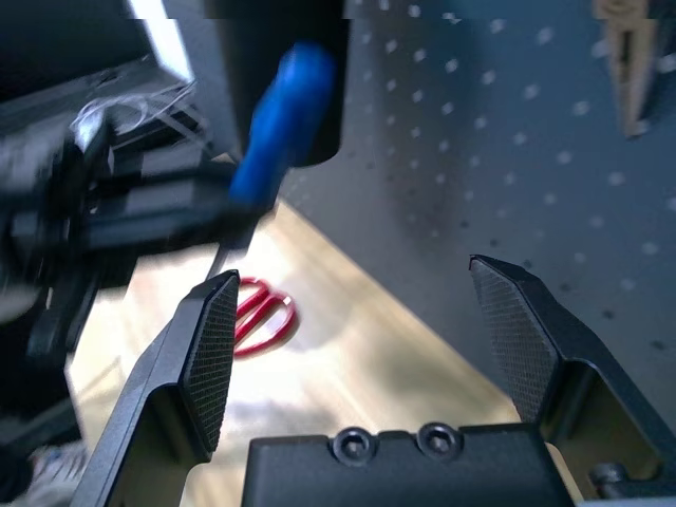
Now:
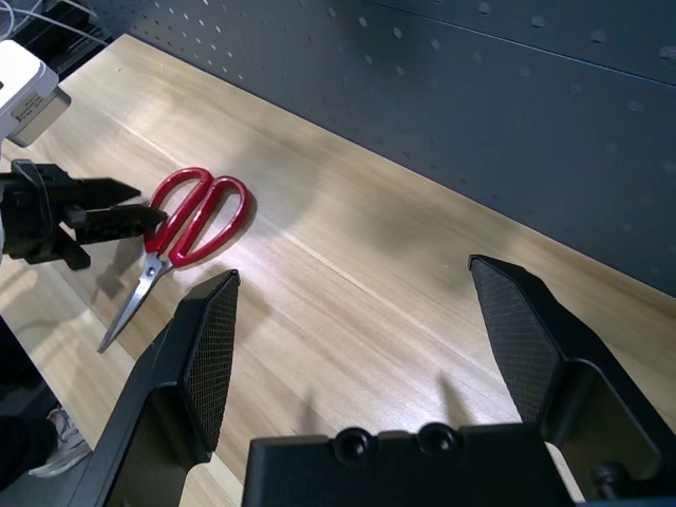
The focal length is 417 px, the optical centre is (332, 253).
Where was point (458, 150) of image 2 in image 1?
[464, 325]
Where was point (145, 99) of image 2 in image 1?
hidden
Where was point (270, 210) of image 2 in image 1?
[305, 329]
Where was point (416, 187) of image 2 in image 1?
[427, 341]
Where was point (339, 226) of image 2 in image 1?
[357, 358]
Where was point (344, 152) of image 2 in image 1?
[376, 297]
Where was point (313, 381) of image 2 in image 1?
hidden
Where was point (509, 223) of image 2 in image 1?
[497, 393]
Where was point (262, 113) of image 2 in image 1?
[317, 247]
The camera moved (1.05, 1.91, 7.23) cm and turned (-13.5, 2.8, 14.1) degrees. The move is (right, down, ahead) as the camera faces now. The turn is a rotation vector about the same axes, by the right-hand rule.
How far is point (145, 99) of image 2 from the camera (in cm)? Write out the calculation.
In image 1: hidden, so can't triangulate
Depth by eye ≈ 40.4 cm
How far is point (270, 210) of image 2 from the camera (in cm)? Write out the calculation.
In image 1: (305, 329)
Lens distortion: small
Without the rotation = (305, 329) rotated by (13.5, -2.8, -14.1) degrees = (292, 238)
Parallax in y = 238 − 210 = 28 px
Pixels from centre = 238 − 253 = -15 px
Depth = (focal length × move down − pixels from centre × move ahead) ÷ parallax = (417 × 1.91 − (-15) × 7.23) ÷ 28 = (796.47 − (-108.45)) ÷ 28 = 904.92 ÷ 28 = 32.3 cm
